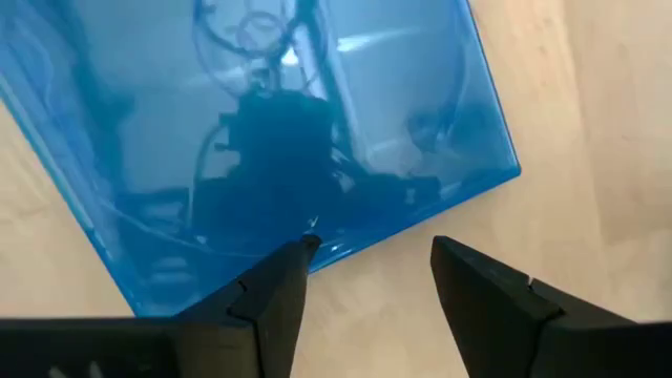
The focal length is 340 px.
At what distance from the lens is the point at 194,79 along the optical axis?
0.104 metres

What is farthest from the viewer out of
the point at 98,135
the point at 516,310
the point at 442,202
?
the point at 442,202

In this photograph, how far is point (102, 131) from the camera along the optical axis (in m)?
0.102

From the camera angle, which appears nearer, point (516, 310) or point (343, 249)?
point (516, 310)

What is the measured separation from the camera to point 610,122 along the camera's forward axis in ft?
0.430

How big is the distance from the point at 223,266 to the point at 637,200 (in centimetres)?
16.6

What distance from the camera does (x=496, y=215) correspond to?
0.423 feet

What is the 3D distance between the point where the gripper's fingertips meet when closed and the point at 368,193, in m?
0.020

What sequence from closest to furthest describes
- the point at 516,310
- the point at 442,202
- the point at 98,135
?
the point at 516,310, the point at 98,135, the point at 442,202

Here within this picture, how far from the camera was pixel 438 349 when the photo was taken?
0.439 feet

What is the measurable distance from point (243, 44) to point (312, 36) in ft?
0.071

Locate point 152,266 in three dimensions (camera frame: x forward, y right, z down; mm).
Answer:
(111, -60, 25)

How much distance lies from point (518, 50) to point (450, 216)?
64mm

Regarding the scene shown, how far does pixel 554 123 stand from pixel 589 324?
0.314ft

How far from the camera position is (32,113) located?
0.099 metres

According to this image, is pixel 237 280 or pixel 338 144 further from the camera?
pixel 338 144

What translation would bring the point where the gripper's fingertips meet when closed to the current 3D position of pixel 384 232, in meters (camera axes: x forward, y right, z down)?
(0.012, 0.006, -0.004)

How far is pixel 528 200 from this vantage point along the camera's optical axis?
5.13 inches

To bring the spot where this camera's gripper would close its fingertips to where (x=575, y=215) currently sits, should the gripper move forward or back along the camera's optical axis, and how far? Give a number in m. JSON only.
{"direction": "forward", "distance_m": 0.026}

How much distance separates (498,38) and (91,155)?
13.9 centimetres

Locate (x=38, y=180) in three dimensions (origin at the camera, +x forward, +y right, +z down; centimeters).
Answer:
(10.2, -9.0, -0.3)

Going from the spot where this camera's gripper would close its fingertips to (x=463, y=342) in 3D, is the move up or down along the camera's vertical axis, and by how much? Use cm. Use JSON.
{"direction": "down", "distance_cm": 2.0}

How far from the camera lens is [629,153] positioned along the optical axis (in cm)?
13.5

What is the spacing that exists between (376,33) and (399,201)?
0.057 metres

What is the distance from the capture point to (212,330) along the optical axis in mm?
43

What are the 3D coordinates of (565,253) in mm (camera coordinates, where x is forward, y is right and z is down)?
(137, 93, 25)
